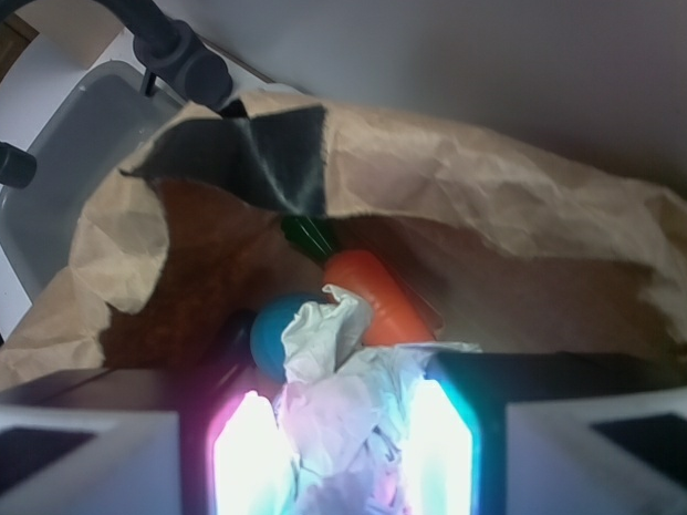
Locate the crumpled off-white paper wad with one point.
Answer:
(350,414)

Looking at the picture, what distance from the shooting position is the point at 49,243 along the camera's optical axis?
1.020 feet

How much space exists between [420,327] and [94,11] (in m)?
0.371

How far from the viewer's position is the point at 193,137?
74mm

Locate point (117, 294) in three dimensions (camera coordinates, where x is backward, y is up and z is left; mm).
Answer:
(-84, -9, 54)

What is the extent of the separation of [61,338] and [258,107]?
7.4 cm

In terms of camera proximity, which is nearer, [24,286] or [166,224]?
[166,224]

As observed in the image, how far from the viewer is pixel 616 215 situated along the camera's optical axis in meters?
0.065

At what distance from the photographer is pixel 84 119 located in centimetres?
29.9

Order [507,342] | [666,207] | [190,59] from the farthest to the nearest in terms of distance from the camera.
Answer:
[190,59], [507,342], [666,207]

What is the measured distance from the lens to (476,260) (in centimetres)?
15.9

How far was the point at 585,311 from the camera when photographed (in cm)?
13.7

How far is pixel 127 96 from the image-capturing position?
297 mm

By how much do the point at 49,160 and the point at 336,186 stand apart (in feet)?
1.159

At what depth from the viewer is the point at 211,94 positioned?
23.7cm

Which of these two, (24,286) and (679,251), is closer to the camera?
(679,251)

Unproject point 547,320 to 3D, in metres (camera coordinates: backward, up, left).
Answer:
(-0.150, -0.026, -0.084)

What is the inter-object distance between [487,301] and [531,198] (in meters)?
0.103
